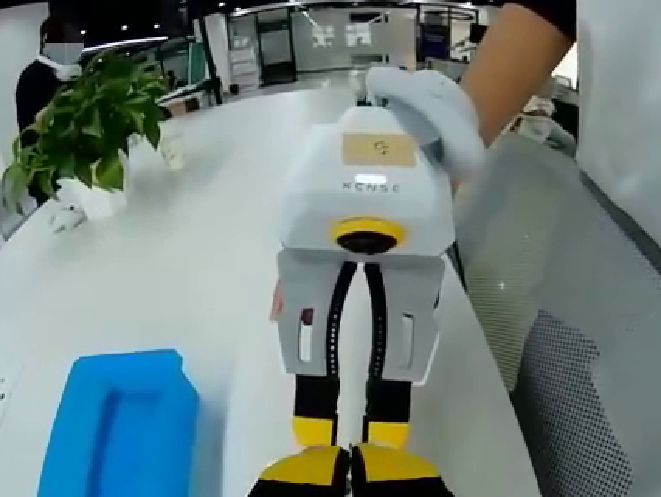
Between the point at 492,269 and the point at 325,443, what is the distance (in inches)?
10.72

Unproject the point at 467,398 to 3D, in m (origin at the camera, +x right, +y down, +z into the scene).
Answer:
(0.109, 0.115, 0.222)

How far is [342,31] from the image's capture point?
5467 mm

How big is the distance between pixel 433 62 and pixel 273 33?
3.239 metres

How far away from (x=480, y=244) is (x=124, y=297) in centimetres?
44.7

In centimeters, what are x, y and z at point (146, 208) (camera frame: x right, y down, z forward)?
(-36.5, -9.1, 58.0)

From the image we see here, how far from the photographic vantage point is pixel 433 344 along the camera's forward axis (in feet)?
0.506

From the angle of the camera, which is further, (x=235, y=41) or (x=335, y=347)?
(x=235, y=41)

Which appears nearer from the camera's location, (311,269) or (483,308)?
(311,269)

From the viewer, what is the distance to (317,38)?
559.4cm

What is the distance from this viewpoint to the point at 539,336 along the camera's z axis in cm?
25.2

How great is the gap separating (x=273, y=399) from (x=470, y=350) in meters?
0.175

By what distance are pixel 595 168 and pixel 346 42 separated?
22.138 ft

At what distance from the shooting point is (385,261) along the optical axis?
0.545ft

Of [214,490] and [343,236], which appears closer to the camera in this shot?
[343,236]

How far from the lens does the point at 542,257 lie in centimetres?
27.5

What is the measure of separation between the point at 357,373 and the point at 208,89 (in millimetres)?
1829

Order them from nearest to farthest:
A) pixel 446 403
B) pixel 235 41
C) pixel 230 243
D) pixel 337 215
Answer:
pixel 337 215, pixel 446 403, pixel 230 243, pixel 235 41

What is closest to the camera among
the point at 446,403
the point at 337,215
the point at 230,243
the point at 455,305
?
the point at 337,215

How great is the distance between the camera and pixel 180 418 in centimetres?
20.3

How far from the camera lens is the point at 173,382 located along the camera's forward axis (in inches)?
8.15

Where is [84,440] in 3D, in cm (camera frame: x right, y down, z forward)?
(-22.0, 15.4, 18.8)

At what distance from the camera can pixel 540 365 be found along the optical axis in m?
0.235
